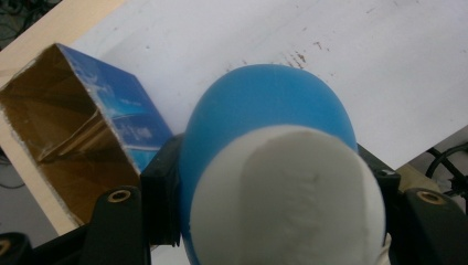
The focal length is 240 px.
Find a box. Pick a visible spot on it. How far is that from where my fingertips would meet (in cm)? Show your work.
Where the fingertips would meet: pixel (254, 148), depth ≈ 11.4 cm
Box: pixel (89, 129), depth ≈ 28.5 cm
Forward = object depth - fingertip depth = 28.5 - 11.4 = 17.1 cm
Right of the fingertips ≈ -18.2 cm
Down from the fingertips ≈ -1.1 cm
Total distance = √(forward² + right² + down²) = √(17.1² + (-18.2)² + (-1.1)²) = 25.0 cm
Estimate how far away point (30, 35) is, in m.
0.46
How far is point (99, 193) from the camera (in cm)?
32.0
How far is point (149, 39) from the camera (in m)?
0.42
